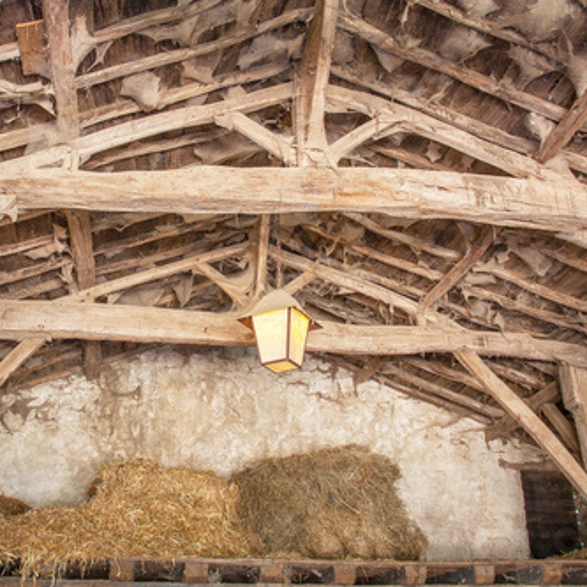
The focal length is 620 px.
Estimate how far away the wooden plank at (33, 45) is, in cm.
366.3
